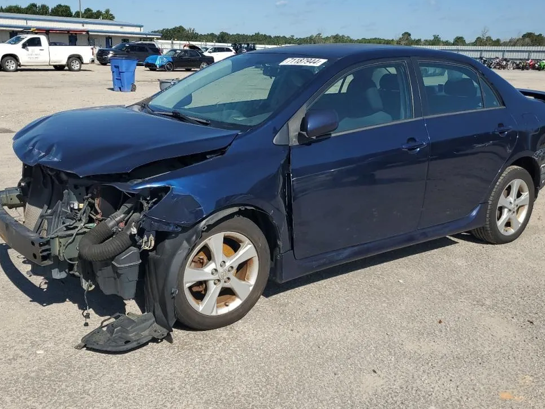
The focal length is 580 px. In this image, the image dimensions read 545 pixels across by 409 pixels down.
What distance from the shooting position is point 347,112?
4.20m

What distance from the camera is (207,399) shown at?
3060 mm

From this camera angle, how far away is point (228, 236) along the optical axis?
3642mm

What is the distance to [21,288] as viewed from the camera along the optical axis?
4.30 m

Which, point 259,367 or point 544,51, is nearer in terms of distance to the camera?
point 259,367

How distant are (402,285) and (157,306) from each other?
2.04 meters

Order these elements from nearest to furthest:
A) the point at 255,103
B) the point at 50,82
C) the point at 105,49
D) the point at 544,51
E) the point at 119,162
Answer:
1. the point at 119,162
2. the point at 255,103
3. the point at 50,82
4. the point at 105,49
5. the point at 544,51

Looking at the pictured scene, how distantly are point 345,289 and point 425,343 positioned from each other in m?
0.89

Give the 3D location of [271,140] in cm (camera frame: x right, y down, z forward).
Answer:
(-1, -42, 376)

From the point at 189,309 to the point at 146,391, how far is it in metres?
0.60

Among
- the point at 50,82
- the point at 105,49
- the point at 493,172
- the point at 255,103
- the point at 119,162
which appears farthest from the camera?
the point at 105,49

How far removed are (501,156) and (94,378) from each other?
3811 mm

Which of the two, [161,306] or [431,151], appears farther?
[431,151]

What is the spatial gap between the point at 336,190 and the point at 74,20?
251 feet

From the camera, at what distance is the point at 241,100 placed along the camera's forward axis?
435 cm

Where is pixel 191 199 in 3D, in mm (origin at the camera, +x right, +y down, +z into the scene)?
(-461, -26, 3329)

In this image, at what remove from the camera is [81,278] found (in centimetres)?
357

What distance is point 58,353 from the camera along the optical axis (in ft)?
11.3

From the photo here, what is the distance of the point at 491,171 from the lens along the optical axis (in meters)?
5.08

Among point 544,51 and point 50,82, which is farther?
point 544,51

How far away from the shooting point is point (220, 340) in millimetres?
3660

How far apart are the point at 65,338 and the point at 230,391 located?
1180 millimetres

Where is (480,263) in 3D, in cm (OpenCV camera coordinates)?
(182, 52, 510)
